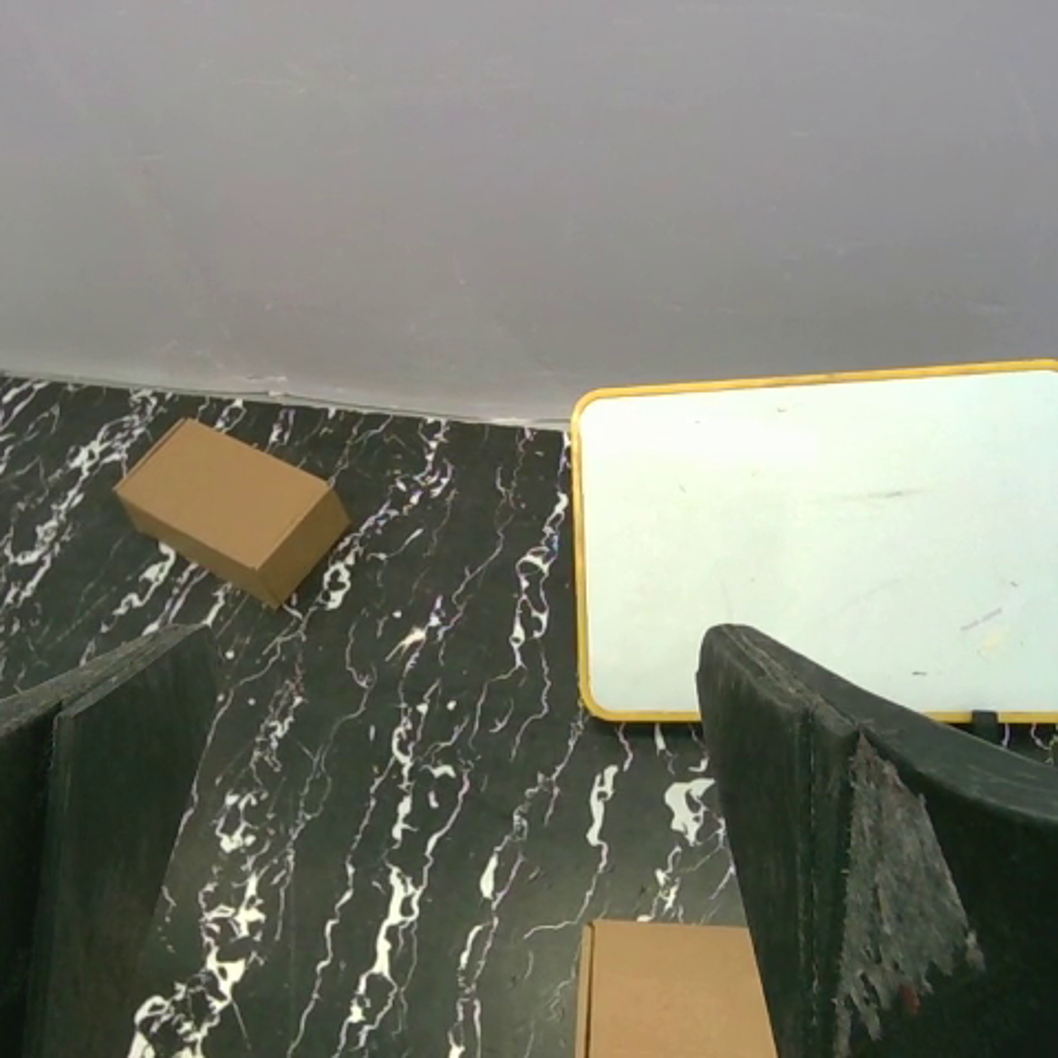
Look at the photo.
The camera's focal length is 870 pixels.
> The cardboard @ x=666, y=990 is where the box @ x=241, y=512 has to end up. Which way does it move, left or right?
right
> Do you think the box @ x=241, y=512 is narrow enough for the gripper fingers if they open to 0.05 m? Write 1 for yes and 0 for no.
0
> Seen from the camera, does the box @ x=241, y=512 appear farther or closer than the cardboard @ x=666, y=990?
farther
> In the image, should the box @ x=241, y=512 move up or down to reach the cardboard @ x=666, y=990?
down
